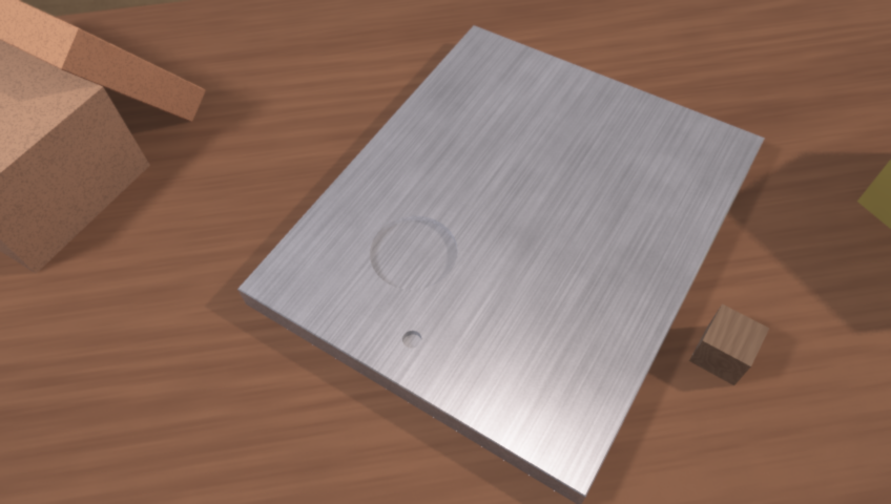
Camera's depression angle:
57°
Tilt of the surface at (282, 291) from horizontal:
0°
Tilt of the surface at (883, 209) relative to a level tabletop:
90°
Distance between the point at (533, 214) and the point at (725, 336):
3.9in
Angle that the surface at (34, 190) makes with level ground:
90°
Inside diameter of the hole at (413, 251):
1.6in
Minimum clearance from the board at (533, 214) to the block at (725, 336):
0.5in
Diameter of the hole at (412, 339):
0.3in
